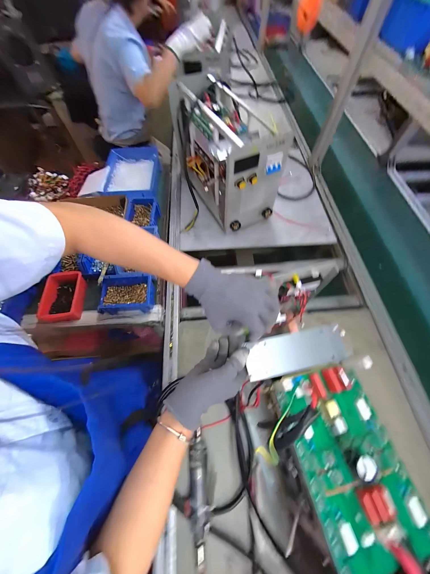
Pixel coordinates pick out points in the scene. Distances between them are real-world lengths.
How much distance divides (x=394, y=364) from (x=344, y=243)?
16.98 inches

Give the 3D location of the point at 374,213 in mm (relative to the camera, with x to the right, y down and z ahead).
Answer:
(678, -313, 883)

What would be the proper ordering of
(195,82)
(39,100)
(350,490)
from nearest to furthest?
(350,490) < (195,82) < (39,100)

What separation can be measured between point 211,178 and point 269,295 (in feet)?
2.288

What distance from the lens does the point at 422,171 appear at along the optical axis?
3.241 ft

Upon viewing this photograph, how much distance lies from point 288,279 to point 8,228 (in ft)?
1.275

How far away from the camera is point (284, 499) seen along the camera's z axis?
43.6 cm

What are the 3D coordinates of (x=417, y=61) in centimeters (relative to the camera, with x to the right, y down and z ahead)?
(51.1, -56.8, 52.4)

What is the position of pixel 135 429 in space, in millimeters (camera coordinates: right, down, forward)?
(-147, 262, 382)

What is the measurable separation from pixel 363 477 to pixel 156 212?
33.41 inches

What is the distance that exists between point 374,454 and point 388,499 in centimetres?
4.4

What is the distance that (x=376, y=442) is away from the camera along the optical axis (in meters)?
0.288

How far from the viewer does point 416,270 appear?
0.849 m

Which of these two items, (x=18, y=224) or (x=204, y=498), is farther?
(x=204, y=498)

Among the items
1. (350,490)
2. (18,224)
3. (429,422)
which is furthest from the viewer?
(429,422)

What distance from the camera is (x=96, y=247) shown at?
301 millimetres

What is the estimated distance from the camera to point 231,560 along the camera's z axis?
0.408m

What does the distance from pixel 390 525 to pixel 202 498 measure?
0.328 m

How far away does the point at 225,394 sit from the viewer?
1.047ft

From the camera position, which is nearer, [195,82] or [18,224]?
[18,224]

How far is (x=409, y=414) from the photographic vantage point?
53.8 centimetres

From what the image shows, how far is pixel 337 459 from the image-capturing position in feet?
0.914
